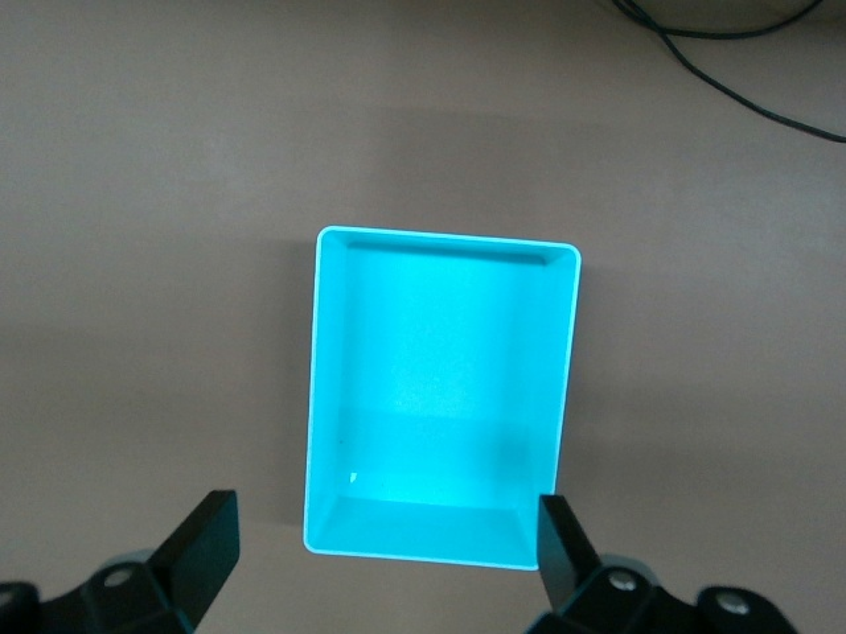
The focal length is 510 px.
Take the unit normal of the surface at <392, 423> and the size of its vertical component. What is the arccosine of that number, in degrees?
1
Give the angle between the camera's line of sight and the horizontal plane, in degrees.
83
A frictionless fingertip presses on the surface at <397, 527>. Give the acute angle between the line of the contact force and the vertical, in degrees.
87
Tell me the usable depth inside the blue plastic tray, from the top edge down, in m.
0.099
